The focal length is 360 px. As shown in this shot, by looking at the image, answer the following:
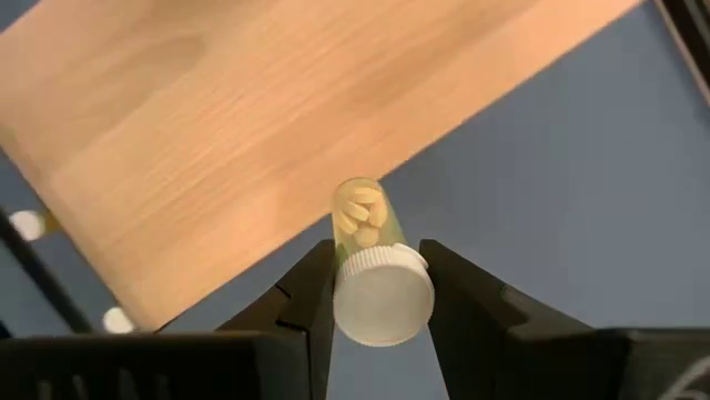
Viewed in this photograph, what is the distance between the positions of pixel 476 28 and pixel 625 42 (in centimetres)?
23.1

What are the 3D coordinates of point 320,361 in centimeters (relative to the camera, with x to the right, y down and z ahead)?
(-0.7, 3.3, 7.2)

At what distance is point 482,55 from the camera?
20.6 centimetres

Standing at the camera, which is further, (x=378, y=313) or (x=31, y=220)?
(x=31, y=220)

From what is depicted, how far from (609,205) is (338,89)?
0.31m

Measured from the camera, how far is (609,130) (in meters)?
0.34

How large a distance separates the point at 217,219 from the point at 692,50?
1.443ft

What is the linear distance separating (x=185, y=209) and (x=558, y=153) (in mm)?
332

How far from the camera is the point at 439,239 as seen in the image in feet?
1.19

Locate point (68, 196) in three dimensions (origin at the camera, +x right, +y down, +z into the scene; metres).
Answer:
(-0.178, -0.001, 0.222)

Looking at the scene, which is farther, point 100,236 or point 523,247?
point 523,247

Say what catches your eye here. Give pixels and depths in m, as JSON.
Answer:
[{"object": "pale bottle", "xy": [366, 240], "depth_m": 0.096}]

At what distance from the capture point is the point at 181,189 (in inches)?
8.66

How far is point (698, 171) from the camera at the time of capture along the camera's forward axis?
0.35m

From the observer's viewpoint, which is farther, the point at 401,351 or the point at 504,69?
the point at 401,351

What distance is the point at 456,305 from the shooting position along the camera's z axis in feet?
0.26

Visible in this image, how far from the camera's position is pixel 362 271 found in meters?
0.09

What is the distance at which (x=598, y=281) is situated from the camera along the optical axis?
0.36m
